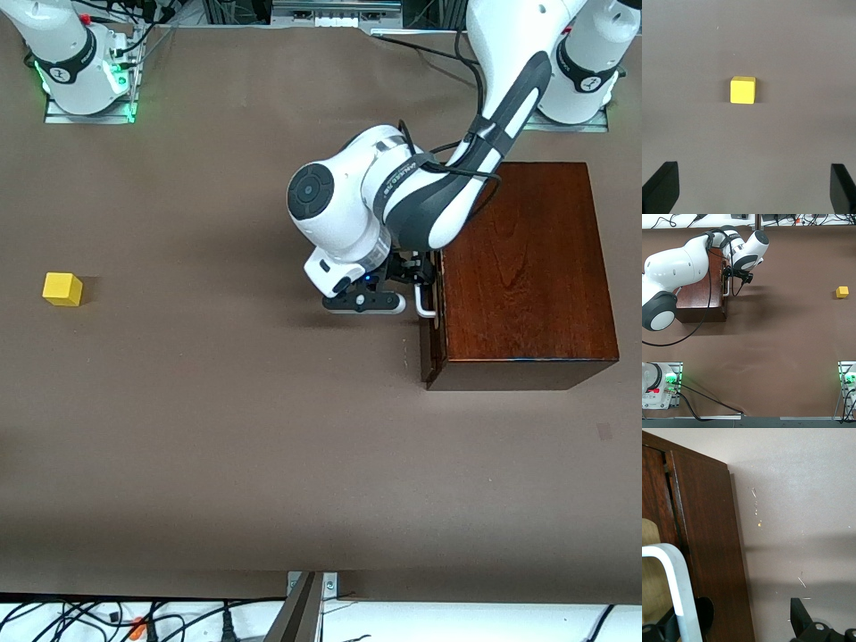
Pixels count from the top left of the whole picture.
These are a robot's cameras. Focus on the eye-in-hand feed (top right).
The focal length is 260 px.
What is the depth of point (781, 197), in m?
0.646
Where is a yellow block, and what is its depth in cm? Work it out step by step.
Position in the image: (743, 90)
Edge pixels: (743, 76), (743, 104)
Span in the image = 104 − 76 = 28 px
Real span ≈ 5.9 cm
Depth = focal length × real span / span in the image = 260 × 5.9 / 28 = 54.8 cm
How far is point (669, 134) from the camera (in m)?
0.612
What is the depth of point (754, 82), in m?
0.551
